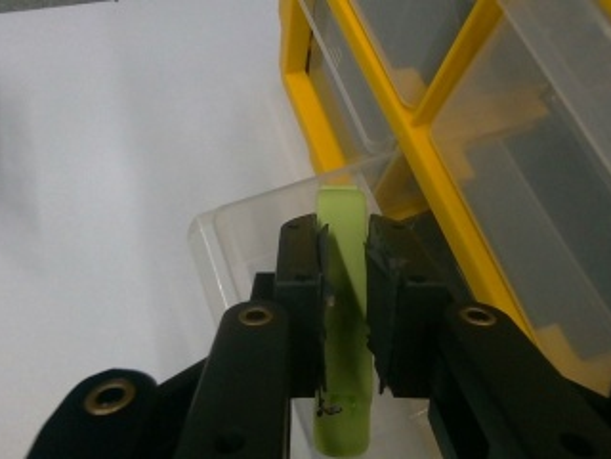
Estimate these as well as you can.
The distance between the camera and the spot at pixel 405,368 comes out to 7.5 centimetres.
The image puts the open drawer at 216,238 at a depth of 16.4 centimetres.
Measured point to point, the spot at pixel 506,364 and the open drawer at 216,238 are 12.4 centimetres apart.
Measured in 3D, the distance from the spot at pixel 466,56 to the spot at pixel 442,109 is 2.4 centimetres.
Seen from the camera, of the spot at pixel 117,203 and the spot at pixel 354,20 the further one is the spot at pixel 117,203.
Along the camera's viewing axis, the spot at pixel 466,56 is 14.0 centimetres out.
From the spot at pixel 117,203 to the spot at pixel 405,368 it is 24.8 centimetres.
